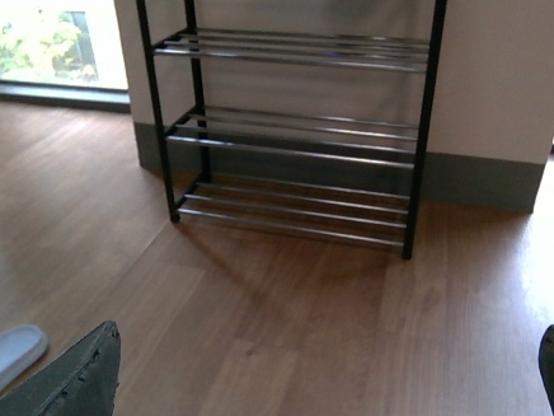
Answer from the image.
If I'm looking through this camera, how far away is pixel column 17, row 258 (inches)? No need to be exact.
Somewhere near 38 inches.
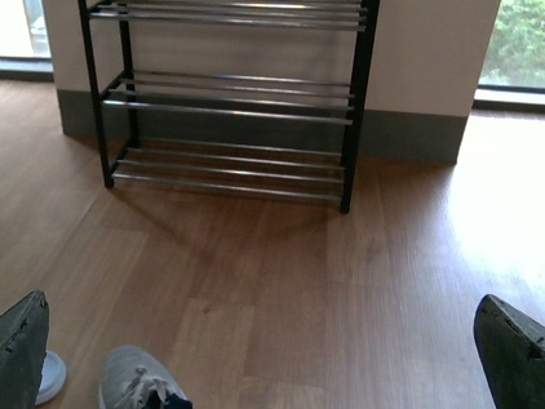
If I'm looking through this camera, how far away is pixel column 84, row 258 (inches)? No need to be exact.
Somewhere near 34 inches.
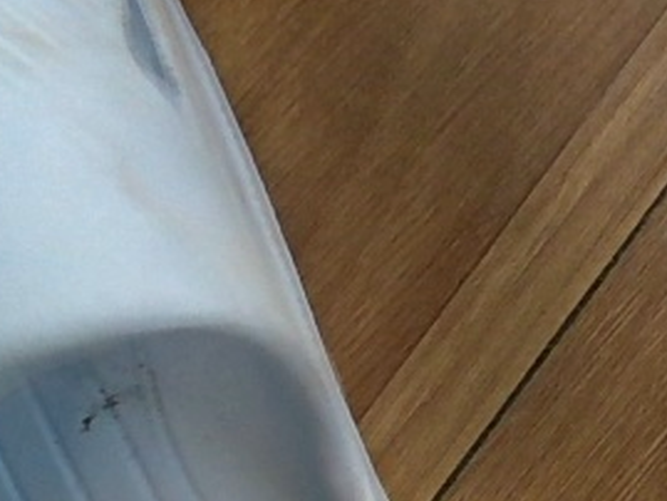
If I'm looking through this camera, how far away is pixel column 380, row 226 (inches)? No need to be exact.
Somewhere near 6 inches.
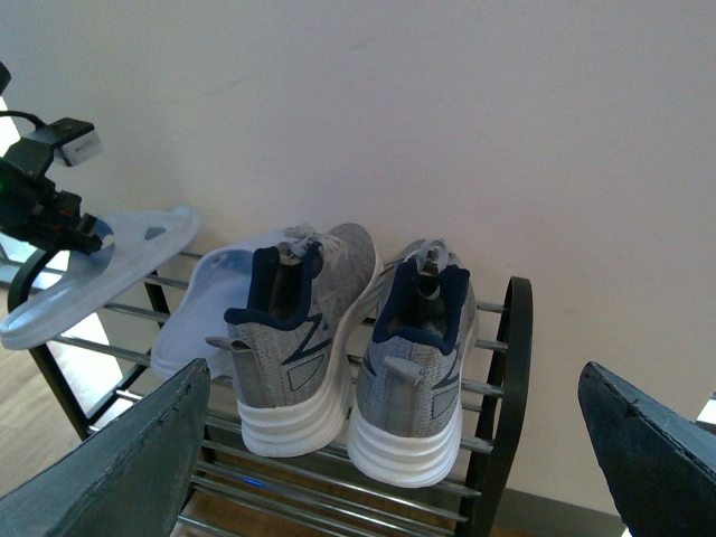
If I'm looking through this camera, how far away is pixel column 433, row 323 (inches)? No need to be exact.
Somewhere near 12 inches.
